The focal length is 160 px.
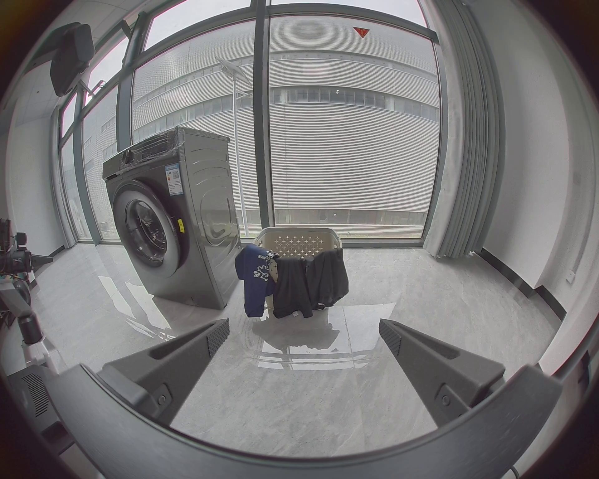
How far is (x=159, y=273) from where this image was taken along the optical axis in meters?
0.66

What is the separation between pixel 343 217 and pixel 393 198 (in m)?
0.47

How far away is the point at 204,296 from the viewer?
70.8 cm

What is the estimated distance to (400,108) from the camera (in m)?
0.93

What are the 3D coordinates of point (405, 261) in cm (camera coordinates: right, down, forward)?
(83.1, 17.7, 114.6)

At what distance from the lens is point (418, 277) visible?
96.4 centimetres

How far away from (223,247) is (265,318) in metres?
0.41

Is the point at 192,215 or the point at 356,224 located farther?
the point at 356,224

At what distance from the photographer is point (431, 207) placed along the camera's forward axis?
1240 mm

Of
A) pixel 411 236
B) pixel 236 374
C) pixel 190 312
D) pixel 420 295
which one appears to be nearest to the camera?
pixel 236 374

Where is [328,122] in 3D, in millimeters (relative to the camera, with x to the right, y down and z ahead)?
(209, -861, 1034)

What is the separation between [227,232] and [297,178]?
69.8cm

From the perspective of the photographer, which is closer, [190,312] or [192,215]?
[192,215]

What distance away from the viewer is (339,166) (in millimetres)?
1177

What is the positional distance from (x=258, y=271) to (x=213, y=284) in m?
0.26

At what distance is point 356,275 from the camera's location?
40.58 inches

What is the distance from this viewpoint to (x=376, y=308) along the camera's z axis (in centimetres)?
76.3

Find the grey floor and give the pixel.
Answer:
(350, 387)
